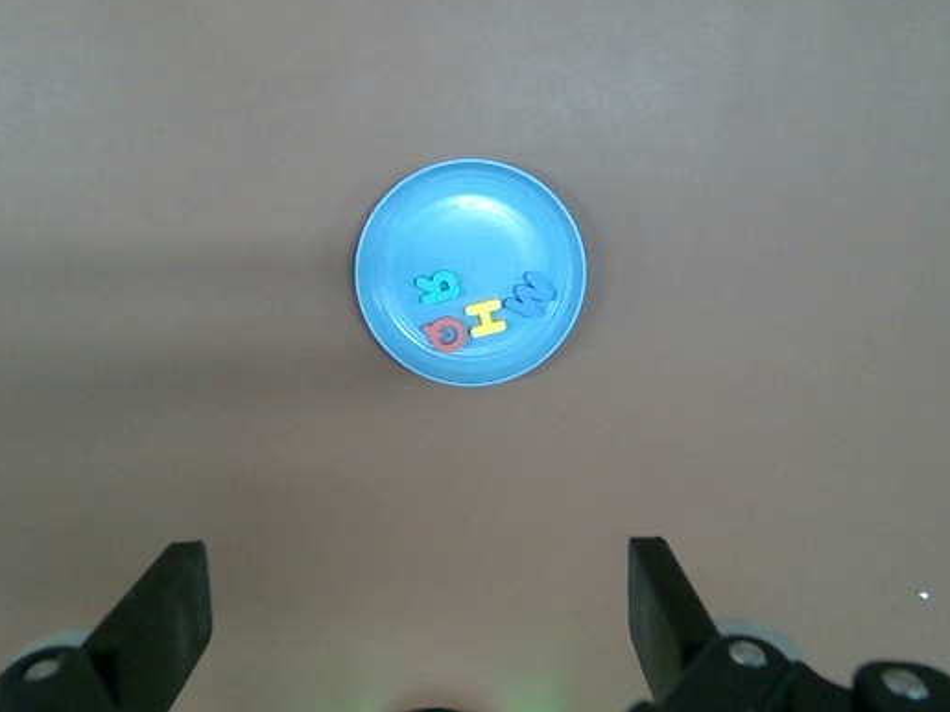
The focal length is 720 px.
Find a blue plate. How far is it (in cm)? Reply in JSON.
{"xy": [469, 253], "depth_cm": 62.5}
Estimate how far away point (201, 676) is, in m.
0.714
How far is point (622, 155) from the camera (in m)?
0.616
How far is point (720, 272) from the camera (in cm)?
63.4
